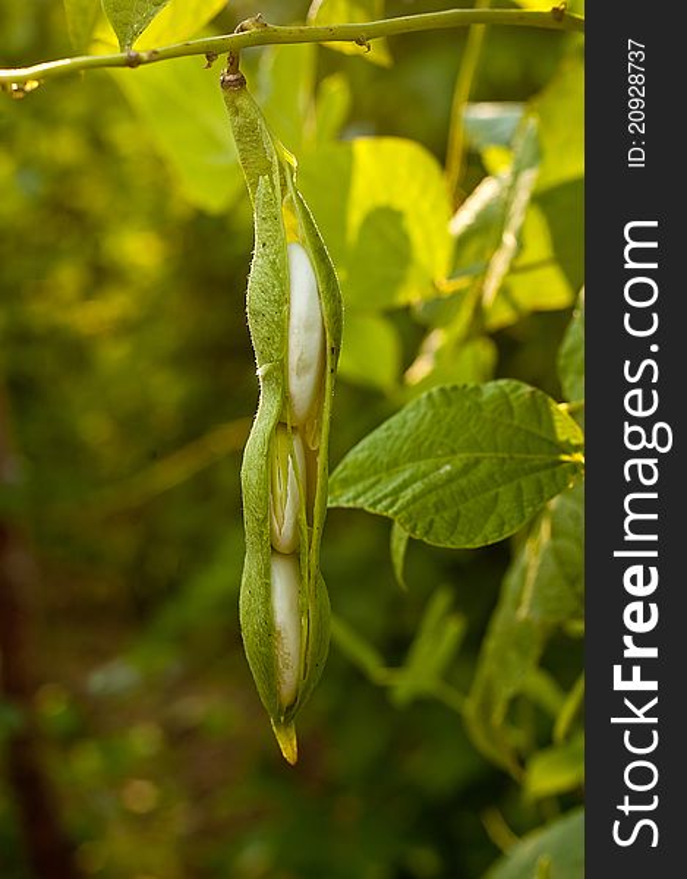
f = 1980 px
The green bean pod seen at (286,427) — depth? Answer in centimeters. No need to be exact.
Around 35 centimeters
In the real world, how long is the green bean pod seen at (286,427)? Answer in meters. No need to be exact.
Around 0.12 meters
